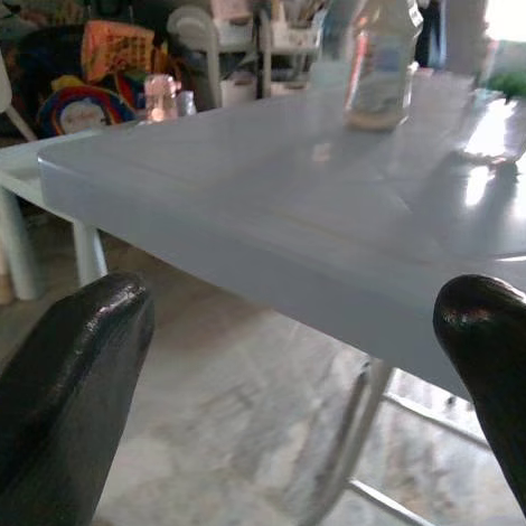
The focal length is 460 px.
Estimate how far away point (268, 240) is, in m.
0.258
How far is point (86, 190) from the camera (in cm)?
32.5
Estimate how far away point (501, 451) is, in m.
0.082
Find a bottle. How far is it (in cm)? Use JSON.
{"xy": [386, 25], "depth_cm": 41.1}
